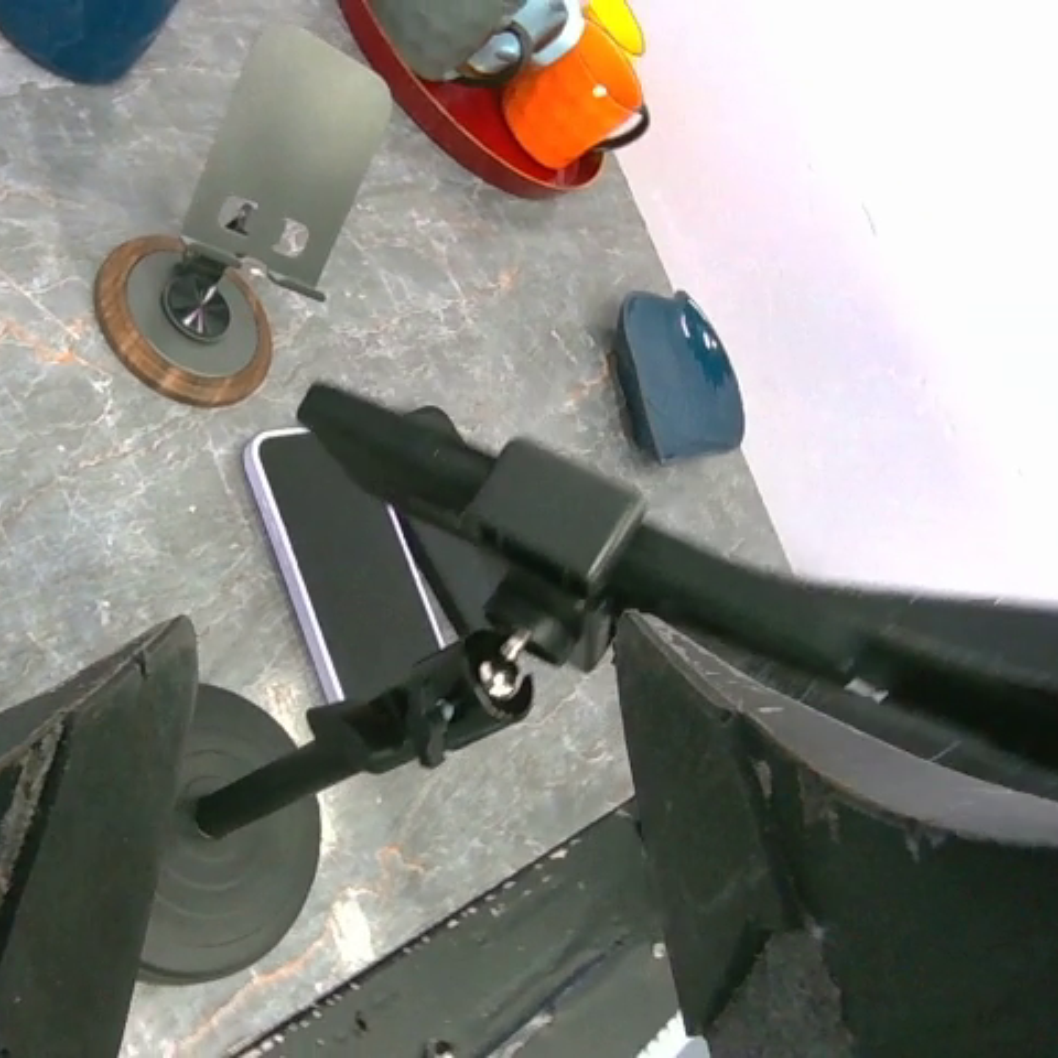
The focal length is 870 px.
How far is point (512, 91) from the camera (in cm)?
70.4
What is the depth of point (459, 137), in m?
0.634
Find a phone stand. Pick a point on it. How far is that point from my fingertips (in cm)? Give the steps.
Where the fingertips would meet: at (406, 640), depth ≈ 14.9 cm
Phone stand: at (179, 314), depth ≈ 41.8 cm
Ahead = object depth − fingertip depth = 41.8 − 14.9 = 26.9 cm
Right of the fingertips ≈ -11.3 cm
Down from the fingertips ≈ -12.4 cm
Total distance = √(ahead² + right² + down²) = √(26.9² + (-11.3)² + (-12.4)²) = 31.7 cm
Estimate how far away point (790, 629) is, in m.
0.186
